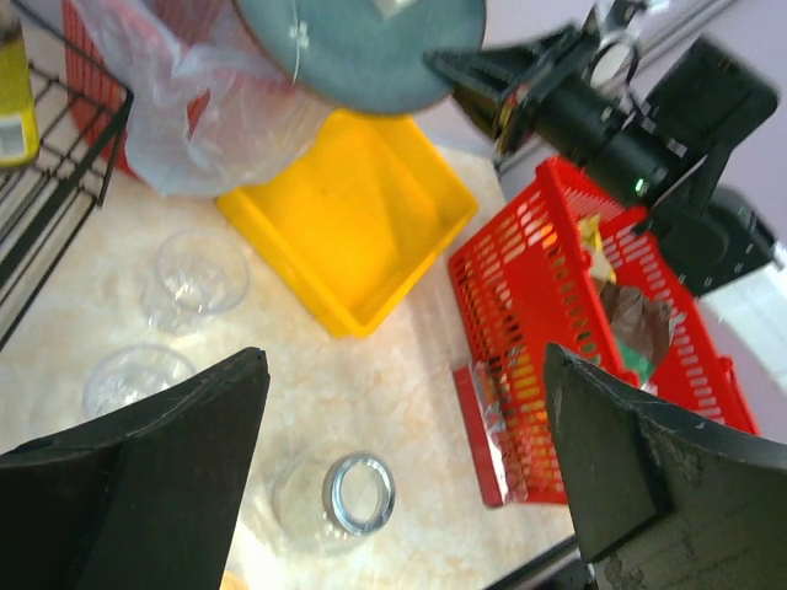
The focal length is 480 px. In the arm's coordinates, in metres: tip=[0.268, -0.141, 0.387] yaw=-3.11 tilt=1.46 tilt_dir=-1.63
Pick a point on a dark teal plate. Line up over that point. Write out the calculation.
Dark teal plate: at (362, 60)
Going straight down, the gripper lands at: (141, 504)
Gap right in the picture ≈ 0.021 m
Gap up in the picture ≈ 0.286 m
Picture right, in the arm's axes = (cos(yaw), sin(yaw)) = (cos(-3.11), sin(-3.11)) = (-1.000, -0.032)
Picture up, in the arm's axes = (-sin(yaw), cos(yaw)) = (0.032, -1.000)
Move = gap right × picture right + gap up × picture up = 0.021 × (-1.000, -0.032) + 0.286 × (0.032, -1.000) = (-0.012, -0.287) m
Target = tip + move = (0.268, -0.141) + (-0.012, -0.287) = (0.256, -0.428) m
Distance to move = √((-0.012)² + (-0.287)²) = 0.287 m
Lined up before the move (within 0.02 m)? 0.287 ≥ 0.02, so no
